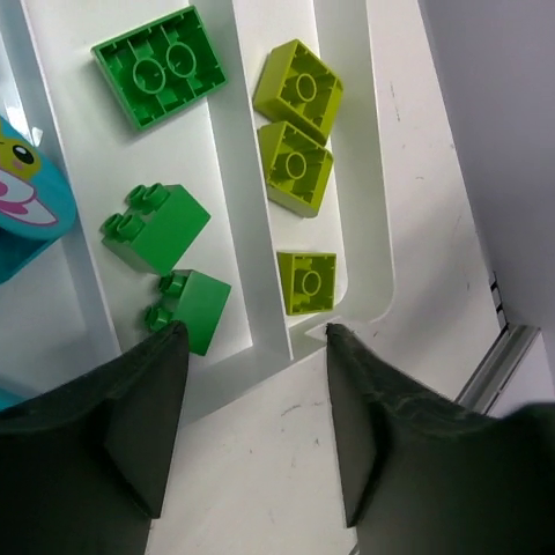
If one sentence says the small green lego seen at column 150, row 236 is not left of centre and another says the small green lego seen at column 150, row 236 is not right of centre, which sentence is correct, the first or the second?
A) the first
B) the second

B

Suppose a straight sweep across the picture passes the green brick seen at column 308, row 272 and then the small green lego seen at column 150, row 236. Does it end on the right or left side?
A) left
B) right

A

